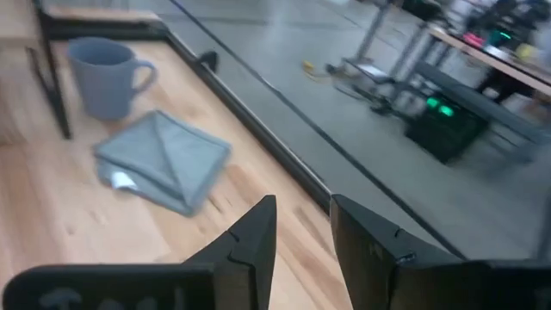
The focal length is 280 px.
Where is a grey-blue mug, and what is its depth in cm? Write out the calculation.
Pixel: (112, 85)
Opposite edges: (83, 103), (123, 44)
Apparent size = sqrt((123 - 83)**2 + (103 - 44)**2) = 71 px
Actual size ~ 11.1 cm
Distance = focal length * actual size / apparent size = 280 * 11.1 / 71 = 43.8 cm
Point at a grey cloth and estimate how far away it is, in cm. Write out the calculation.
Pixel: (167, 156)
Opposite edges: (111, 137), (212, 184)
Apparent size = sqrt((212 - 111)**2 + (184 - 137)**2) = 111 px
Actual size ~ 16.8 cm
Distance = focal length * actual size / apparent size = 280 * 16.8 / 111 = 42.4 cm
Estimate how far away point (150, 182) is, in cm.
37.1
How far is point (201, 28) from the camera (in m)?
2.974
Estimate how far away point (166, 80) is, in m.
0.579
